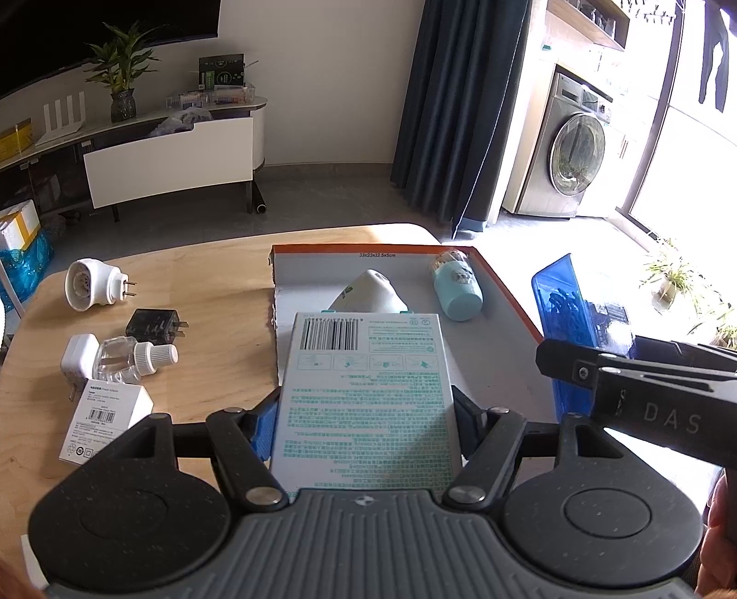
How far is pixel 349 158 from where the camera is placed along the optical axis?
1558 mm

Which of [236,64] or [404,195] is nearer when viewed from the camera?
[236,64]

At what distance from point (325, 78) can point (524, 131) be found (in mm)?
943

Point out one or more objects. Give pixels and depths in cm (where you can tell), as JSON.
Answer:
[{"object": "blue case", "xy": [571, 332], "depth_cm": 14.3}, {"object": "clear refill bottle", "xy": [134, 360]}, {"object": "black charger", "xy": [155, 325], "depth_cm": 26.2}, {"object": "white adapter", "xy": [78, 360], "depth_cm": 19.8}, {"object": "wooden table", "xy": [207, 277], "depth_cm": 35.1}, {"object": "small white box", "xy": [106, 422], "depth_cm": 18.1}]

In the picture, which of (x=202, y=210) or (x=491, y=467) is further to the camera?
(x=202, y=210)

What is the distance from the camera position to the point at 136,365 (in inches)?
8.97

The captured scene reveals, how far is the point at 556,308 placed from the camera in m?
0.153

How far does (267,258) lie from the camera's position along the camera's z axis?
1.268 ft

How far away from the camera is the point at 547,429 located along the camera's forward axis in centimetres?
8.6

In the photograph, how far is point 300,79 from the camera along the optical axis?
1.197 metres

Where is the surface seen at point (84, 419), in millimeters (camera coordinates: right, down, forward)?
(-203, 74, 178)

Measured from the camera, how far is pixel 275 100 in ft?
4.032

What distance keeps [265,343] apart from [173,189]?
963 millimetres

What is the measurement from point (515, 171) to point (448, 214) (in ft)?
1.781

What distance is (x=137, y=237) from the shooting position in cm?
104.6

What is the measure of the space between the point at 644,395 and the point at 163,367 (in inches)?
12.34

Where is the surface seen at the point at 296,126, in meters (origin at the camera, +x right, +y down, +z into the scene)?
(-0.312, -0.845, 1.357)

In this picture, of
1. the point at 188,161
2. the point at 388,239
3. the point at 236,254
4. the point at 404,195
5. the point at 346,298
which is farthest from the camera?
the point at 404,195
